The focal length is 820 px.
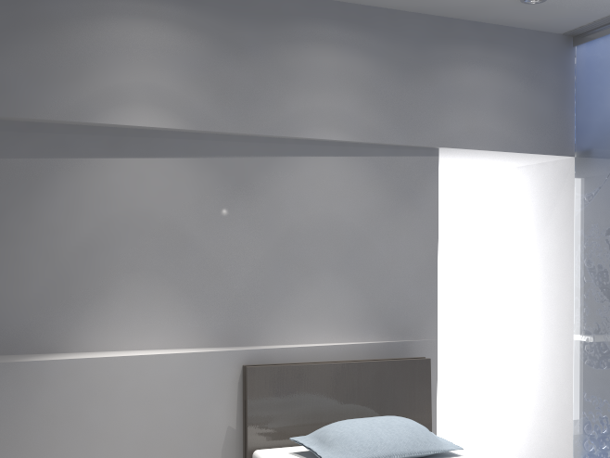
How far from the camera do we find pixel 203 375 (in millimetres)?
4051

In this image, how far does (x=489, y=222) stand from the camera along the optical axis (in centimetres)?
593

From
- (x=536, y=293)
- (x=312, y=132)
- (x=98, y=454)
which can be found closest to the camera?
(x=98, y=454)

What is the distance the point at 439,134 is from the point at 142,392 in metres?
2.16

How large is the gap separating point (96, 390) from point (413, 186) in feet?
6.66

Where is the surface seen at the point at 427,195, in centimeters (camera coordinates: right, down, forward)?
(70, -19, 468)

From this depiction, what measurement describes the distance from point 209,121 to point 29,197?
934mm

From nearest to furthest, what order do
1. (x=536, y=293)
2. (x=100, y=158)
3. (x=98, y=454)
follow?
(x=98, y=454) < (x=100, y=158) < (x=536, y=293)

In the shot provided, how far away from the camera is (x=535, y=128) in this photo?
4.93 meters

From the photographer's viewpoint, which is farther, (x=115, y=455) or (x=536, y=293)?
(x=536, y=293)

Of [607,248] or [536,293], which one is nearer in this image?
[607,248]

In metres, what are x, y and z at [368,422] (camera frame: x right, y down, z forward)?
(0.30, 0.92, 3.88)

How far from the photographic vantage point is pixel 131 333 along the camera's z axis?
4102 millimetres

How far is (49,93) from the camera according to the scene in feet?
12.8

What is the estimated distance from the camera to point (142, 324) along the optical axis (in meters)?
4.12

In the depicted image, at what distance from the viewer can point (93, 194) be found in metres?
4.06

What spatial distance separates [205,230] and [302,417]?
1.07m

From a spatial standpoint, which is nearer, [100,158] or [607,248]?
[100,158]

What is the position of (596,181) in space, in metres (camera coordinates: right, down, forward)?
(1.73, -0.28, 4.81)

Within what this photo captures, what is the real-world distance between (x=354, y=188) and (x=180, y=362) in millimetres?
1341

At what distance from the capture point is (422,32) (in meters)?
4.66

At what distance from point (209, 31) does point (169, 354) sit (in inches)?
63.8

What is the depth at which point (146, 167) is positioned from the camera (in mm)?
4149
